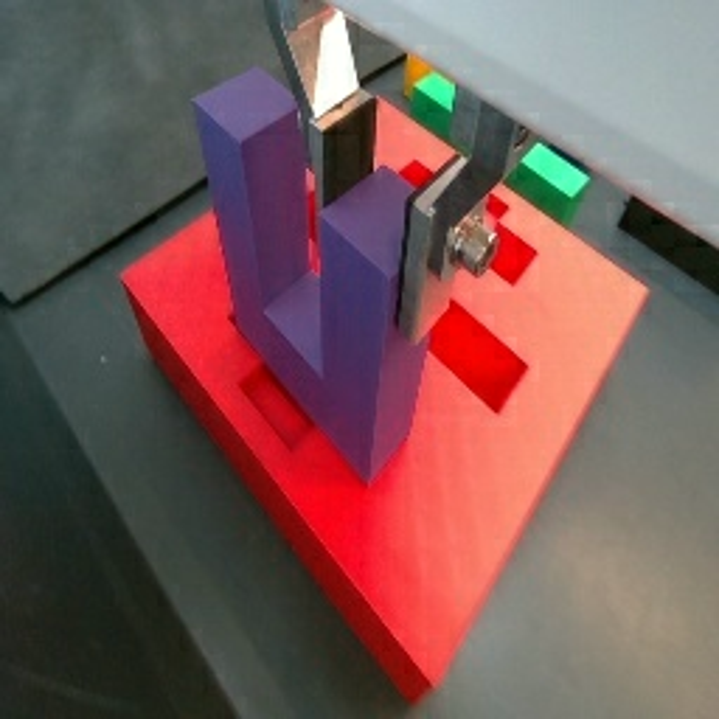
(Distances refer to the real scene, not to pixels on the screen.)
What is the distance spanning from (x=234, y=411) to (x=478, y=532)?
0.122 meters

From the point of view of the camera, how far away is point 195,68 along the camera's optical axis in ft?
1.203

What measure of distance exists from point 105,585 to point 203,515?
66mm

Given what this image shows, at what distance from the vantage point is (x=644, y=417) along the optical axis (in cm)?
29.3

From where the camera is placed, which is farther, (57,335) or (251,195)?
(57,335)

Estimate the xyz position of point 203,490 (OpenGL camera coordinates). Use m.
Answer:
(-0.085, -0.055, -0.252)

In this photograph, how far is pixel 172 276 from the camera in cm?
25.5

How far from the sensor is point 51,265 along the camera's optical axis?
12.38 inches

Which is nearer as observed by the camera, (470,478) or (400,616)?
(400,616)

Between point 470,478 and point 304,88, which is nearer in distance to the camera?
point 304,88

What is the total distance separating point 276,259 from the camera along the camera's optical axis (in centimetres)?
19.9

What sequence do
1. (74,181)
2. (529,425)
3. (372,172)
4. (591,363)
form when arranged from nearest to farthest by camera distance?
(372,172)
(529,425)
(591,363)
(74,181)

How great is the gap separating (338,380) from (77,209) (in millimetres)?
260

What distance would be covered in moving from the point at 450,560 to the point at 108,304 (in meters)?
0.268

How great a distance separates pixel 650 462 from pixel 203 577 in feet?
0.902

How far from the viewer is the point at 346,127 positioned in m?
0.130

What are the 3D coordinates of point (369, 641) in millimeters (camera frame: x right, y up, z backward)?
(9, -99, -207)

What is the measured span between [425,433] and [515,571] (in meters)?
0.084

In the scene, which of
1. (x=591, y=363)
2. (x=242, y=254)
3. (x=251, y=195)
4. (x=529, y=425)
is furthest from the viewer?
(x=591, y=363)

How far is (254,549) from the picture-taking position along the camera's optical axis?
23.8 cm

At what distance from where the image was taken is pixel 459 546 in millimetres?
191

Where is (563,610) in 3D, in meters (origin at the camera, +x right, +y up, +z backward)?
(0.113, -0.099, -0.232)

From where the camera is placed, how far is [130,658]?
0.164 meters
